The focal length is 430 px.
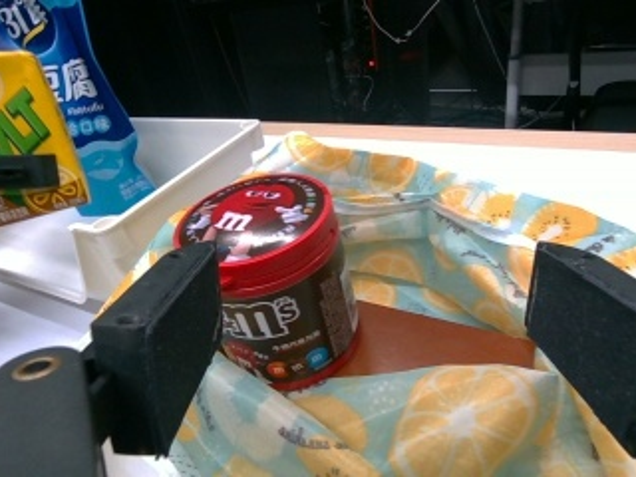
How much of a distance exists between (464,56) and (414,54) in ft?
1.446

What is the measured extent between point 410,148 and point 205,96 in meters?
1.270

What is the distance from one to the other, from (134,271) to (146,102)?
60.29 inches

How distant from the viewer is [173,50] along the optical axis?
1512 millimetres

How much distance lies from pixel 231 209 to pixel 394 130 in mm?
452

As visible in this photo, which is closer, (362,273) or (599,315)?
(599,315)

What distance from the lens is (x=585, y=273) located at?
7.9 cm

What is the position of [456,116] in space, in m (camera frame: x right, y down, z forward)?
(0.673, -0.594, 2.071)

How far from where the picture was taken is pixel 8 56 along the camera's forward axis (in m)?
0.291

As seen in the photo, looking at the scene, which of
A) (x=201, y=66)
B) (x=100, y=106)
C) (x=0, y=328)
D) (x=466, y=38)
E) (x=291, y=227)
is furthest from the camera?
(x=466, y=38)

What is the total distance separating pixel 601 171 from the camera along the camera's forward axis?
1.242 ft

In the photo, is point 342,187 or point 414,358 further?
point 342,187

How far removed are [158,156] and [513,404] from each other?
1.542 ft

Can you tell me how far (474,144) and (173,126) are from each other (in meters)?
0.340

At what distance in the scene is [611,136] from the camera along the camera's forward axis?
0.464 meters

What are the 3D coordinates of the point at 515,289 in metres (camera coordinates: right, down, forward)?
(0.094, 0.024, 0.202)

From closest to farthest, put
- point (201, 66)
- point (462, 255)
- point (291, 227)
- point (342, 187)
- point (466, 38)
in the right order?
1. point (291, 227)
2. point (462, 255)
3. point (342, 187)
4. point (201, 66)
5. point (466, 38)

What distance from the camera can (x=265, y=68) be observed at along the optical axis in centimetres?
163.6

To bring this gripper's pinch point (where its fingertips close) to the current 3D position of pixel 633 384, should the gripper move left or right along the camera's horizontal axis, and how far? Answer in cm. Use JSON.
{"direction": "right", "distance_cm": 3.7}

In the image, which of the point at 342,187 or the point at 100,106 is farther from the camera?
the point at 100,106

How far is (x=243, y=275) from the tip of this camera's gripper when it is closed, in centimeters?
5.6

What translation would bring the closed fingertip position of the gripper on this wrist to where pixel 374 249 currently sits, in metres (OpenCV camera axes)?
(0.025, 0.001, 0.179)

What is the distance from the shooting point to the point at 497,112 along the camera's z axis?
2.009 meters

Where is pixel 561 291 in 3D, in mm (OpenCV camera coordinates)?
(49, 11, 85)

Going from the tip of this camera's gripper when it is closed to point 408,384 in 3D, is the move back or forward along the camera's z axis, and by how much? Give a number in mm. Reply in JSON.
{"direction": "forward", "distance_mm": 45}

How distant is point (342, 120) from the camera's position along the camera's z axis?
6.213ft

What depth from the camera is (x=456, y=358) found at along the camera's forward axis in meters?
0.184
